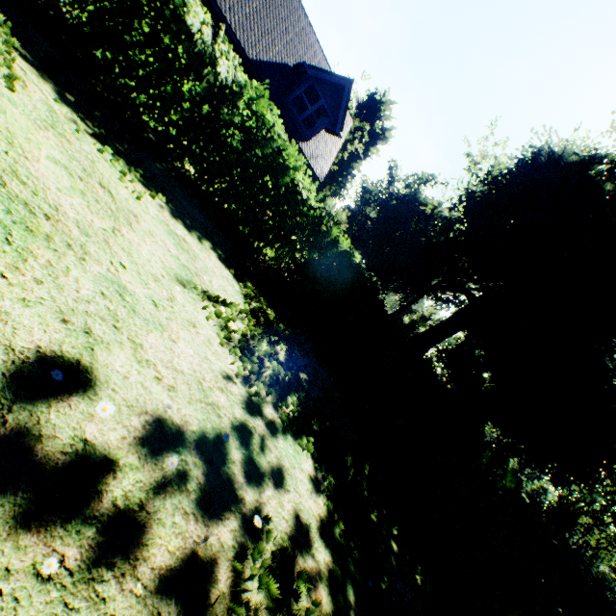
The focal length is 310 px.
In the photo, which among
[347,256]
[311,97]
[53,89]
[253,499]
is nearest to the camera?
[253,499]

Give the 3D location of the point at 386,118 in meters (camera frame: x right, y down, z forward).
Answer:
(12.41, -29.92, 48.72)

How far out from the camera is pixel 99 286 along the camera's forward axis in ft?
8.04

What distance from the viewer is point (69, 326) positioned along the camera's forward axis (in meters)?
2.02

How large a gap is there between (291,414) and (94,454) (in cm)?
279

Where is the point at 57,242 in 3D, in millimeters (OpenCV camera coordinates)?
(-1903, -500, 2338)

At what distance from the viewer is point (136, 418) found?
6.66 feet

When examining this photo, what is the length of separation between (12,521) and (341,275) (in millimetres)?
7702

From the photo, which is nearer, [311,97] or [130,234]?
[130,234]

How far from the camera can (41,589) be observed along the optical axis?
1221 millimetres

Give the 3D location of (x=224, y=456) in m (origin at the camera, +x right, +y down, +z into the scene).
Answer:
(-0.69, 1.23, 2.54)

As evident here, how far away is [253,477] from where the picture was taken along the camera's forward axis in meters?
2.71

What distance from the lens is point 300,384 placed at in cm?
536

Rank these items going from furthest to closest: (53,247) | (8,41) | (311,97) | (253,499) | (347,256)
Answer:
(311,97) > (347,256) > (8,41) > (253,499) > (53,247)

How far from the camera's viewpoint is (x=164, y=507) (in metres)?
1.83

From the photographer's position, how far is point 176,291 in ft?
11.5

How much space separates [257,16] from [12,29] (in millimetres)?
13418

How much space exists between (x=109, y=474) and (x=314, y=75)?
1650 cm

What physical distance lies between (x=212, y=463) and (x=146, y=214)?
323cm

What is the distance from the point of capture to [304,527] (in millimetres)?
2926

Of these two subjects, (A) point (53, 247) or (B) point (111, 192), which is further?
(B) point (111, 192)

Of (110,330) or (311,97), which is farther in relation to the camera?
(311,97)

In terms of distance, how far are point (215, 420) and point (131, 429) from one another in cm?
85
